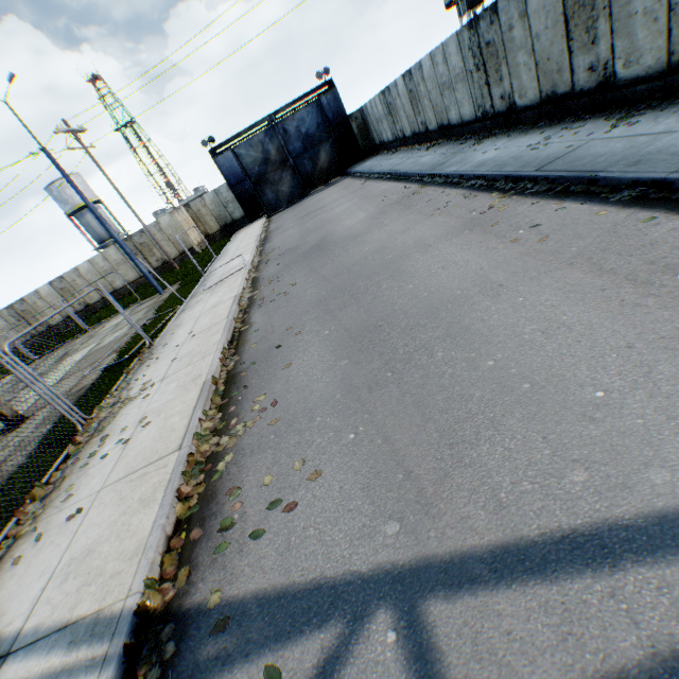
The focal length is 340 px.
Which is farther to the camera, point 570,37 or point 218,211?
point 218,211

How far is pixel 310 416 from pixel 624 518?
3.11 meters

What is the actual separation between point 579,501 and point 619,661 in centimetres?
82

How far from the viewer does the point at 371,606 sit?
2.35 meters

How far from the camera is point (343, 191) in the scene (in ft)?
66.0

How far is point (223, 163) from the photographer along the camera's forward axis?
2727 centimetres

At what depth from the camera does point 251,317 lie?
875 centimetres

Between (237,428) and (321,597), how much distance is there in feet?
9.22

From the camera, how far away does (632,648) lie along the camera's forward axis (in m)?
1.69

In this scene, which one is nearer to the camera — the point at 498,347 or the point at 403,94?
the point at 498,347

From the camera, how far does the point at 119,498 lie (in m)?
4.49

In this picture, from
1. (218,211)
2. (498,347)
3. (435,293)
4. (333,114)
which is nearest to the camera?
(498,347)

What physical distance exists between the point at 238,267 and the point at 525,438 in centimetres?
1356

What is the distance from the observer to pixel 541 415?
2.91 meters

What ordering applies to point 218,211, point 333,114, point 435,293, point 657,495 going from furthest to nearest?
point 218,211, point 333,114, point 435,293, point 657,495

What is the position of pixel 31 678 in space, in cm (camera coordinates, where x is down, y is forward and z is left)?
(289, 290, 263)

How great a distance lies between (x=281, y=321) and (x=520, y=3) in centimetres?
1056

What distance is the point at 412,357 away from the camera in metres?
4.38

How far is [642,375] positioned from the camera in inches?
110

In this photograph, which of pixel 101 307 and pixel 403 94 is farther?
pixel 101 307

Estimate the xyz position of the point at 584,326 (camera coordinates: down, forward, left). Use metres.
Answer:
(-0.14, 3.49, -2.51)

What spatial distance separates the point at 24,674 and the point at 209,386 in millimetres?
3781

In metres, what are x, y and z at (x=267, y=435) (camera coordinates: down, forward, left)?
(1.26, 4.45, 0.94)
